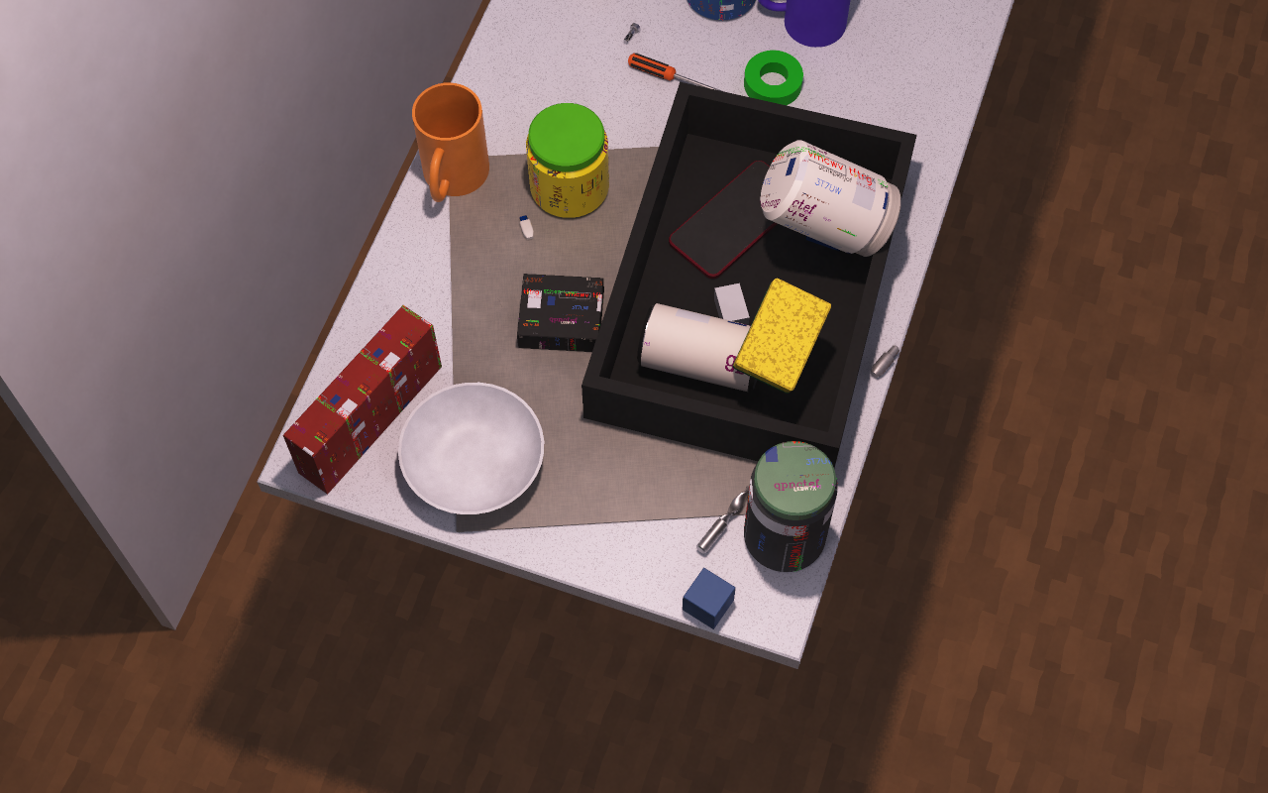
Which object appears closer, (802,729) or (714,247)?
(714,247)

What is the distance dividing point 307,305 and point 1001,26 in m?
1.055

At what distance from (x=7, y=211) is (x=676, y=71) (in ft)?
2.448

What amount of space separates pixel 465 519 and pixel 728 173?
1.609 ft

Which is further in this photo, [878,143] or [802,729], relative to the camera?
[802,729]

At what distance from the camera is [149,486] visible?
222.7cm

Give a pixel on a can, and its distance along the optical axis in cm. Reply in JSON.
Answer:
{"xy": [693, 346], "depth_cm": 182.4}

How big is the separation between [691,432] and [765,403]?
9.2 centimetres

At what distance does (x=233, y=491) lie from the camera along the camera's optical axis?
2.515 meters

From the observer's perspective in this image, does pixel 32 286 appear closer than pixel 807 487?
No

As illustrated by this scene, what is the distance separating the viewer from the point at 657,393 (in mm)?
1789

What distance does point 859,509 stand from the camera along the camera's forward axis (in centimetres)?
253.7

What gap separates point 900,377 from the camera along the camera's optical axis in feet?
8.628

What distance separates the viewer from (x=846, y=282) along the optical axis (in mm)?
1928

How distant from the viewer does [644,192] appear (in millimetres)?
1894

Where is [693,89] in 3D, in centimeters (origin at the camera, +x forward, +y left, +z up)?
(195.3, -6.4, 33.0)

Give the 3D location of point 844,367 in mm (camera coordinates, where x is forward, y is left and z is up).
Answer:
(1882, -218, 30)

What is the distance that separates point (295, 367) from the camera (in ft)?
8.557

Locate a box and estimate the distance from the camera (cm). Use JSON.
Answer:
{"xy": [560, 312], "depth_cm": 188.3}
